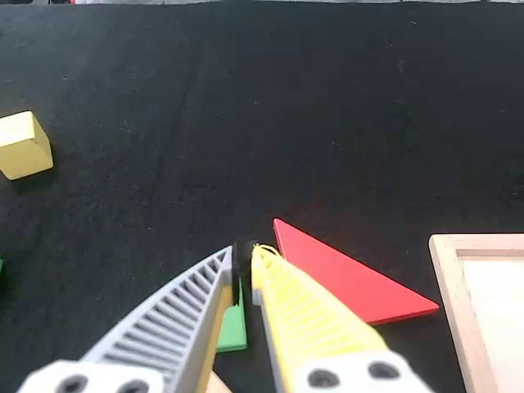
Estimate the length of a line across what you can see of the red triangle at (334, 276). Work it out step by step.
True size ≈ 7.1 cm
Edge pixels: (278, 246), (410, 317)
Size in pixels = √((410 − 278)² + (317 − 246)²) = 150 px
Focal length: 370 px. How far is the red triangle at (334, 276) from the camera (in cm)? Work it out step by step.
Distance from the camera = focal length × true size / size in pixels = 370 × 7.1 / 150 = 17.5 cm
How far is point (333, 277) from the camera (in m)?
0.184
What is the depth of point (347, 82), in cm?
28.2
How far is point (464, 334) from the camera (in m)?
0.169
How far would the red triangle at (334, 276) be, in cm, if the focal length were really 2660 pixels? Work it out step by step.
Distance from the camera = focal length × true size / size in pixels = 2660 × 7.1 / 150 = 125.9 cm
